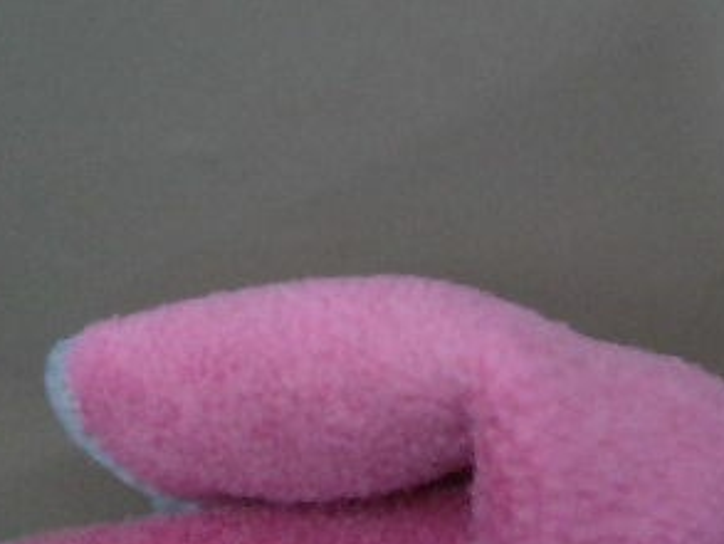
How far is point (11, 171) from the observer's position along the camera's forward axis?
0.189m

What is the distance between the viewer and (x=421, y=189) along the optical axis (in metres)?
0.180

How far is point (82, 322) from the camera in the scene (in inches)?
7.73

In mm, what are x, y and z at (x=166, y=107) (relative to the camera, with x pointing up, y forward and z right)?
(26, 181, -31)

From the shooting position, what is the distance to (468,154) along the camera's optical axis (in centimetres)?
17.7

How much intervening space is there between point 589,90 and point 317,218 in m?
0.048

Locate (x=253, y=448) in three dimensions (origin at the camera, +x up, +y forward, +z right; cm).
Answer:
(-2.4, 16.1, -1.5)

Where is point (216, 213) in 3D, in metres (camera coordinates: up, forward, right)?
(0.009, 0.186, -0.023)

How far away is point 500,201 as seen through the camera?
0.587ft

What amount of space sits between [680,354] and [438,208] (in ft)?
0.150

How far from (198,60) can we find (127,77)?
1.2 cm

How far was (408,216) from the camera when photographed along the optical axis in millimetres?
182

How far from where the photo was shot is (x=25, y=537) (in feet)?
0.699

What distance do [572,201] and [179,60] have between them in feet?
0.214

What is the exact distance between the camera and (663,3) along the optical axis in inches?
6.50

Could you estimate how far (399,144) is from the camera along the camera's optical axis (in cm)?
17.8

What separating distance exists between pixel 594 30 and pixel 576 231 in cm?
3.2

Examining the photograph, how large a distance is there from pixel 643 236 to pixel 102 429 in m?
0.087
